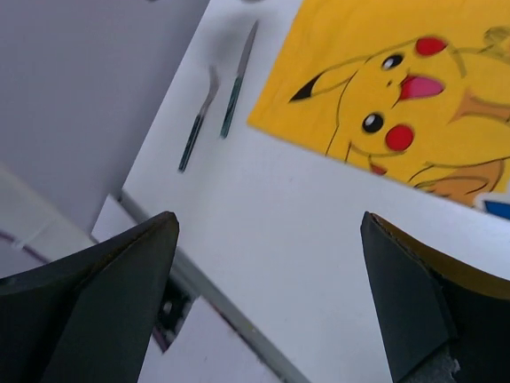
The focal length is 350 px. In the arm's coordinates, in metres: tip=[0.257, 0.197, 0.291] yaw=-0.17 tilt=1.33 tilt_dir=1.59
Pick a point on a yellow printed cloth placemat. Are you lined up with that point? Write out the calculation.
Yellow printed cloth placemat: at (420, 73)
Spot straight below the gripper: (440, 276)
Error right in the image ≈ 0.015 m, after correcting for the viewing angle (in raw pixels, the point is left of the landing spot)
Error up in the image ≈ 0.238 m
Image right, in the arm's axes = (cos(yaw), sin(yaw)) = (cos(-0.17), sin(-0.17)) = (0.986, -0.169)
Image up, in the arm's axes = (-sin(yaw), cos(yaw)) = (0.169, 0.986)
Move = error right * image right + error up * image up = 0.015 * (0.986, -0.169) + 0.238 * (0.169, 0.986) = (0.055, 0.232) m
Target = tip + move = (0.257, 0.197) + (0.055, 0.232) = (0.312, 0.429) m
Distance to move = sqrt(0.055^2 + 0.232^2) = 0.238 m
Lined up (within 0.02 m)? 0.238 >= 0.02, so no
